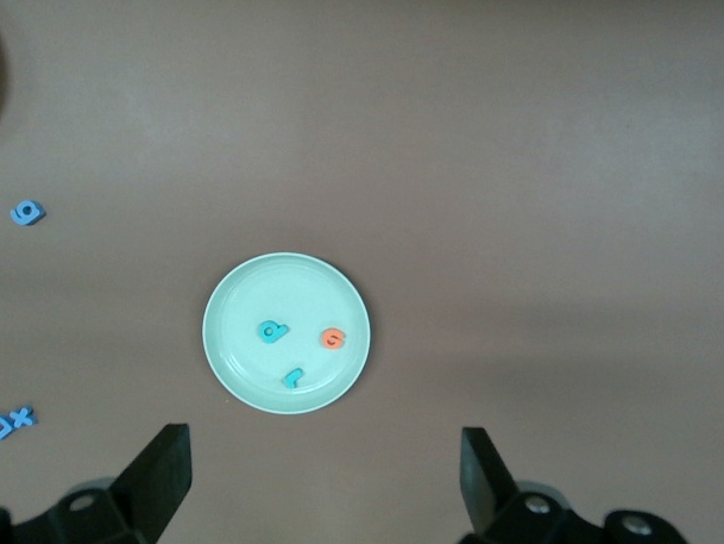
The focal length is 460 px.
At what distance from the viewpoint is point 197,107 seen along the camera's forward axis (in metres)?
0.528

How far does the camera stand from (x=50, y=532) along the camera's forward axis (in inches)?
3.86

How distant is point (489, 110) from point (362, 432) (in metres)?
0.423

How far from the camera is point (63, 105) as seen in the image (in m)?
0.529

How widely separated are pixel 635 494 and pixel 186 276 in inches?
25.20

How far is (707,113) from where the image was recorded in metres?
0.522

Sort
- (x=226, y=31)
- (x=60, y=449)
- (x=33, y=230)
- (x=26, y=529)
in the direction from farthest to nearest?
(x=60, y=449) → (x=33, y=230) → (x=226, y=31) → (x=26, y=529)

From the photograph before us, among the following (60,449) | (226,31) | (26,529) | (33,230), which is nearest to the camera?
(26,529)

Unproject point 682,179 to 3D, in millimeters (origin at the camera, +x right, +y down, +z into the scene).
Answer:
(376, -109, 534)

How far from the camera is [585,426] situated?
584 millimetres

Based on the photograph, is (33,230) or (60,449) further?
(60,449)

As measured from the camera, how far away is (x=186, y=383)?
1.915 ft

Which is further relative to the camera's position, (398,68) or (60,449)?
(60,449)

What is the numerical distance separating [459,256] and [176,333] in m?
0.362

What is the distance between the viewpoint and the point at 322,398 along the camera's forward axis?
56.3 centimetres

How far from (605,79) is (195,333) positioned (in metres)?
0.571

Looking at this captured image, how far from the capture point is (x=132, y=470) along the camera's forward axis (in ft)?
0.393

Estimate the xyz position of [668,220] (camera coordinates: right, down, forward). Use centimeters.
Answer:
(36.4, -6.1, 54.2)

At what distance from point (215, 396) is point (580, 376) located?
1.514ft

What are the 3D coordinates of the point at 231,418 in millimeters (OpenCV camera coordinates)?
(-168, 188, 590)

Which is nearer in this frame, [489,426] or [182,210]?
[182,210]

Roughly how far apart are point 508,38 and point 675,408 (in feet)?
1.632

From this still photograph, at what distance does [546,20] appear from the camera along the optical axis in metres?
0.509
